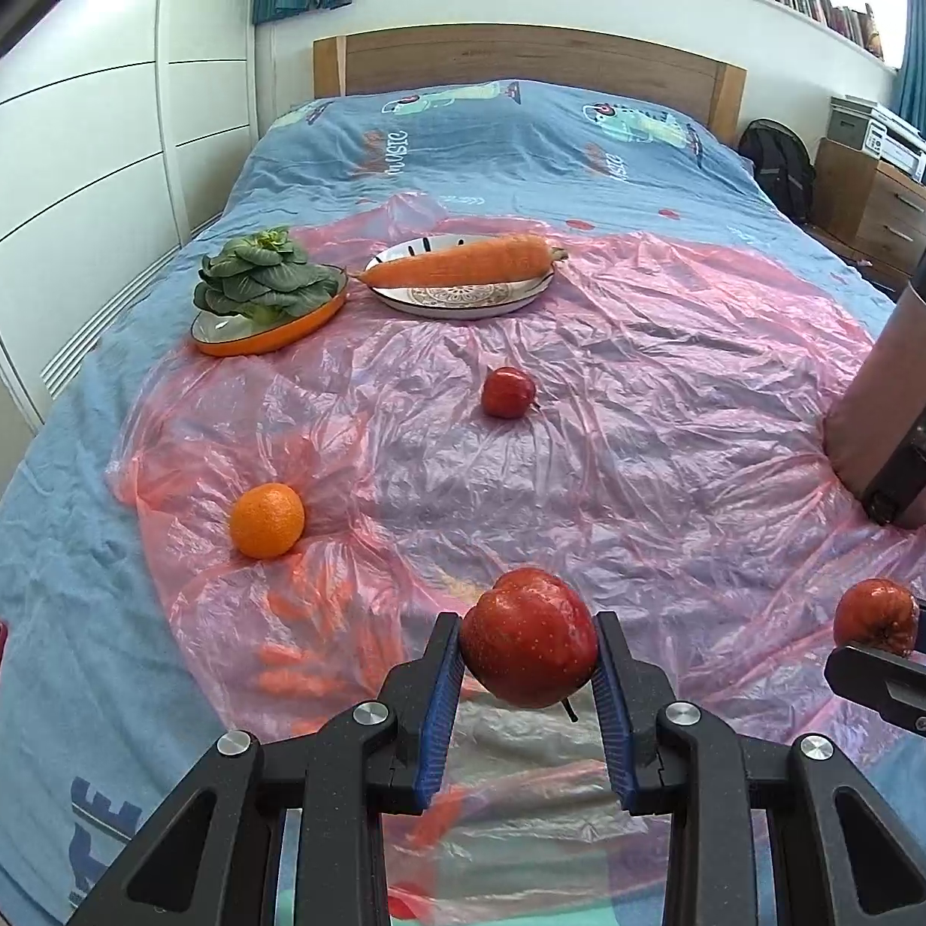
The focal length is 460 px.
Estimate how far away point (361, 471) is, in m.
0.256
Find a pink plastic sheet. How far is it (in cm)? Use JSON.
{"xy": [671, 420], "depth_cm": 30.6}
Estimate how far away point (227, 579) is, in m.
0.205
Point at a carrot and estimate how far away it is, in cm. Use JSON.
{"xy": [464, 262], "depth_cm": 38.6}
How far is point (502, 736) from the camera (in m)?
0.182
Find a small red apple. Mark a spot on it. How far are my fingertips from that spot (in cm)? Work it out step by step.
Where the fingertips would meet: at (522, 628), depth ≈ 13.1 cm
Small red apple: at (509, 391), depth ≈ 29.0 cm
Forward = object depth - fingertip depth = 29.0 - 13.1 = 15.9 cm
Right of the fingertips ≈ -0.8 cm
Down from the fingertips ≈ -10.9 cm
Total distance = √(forward² + right² + down²) = √(15.9² + (-0.8)² + (-10.9)²) = 19.3 cm
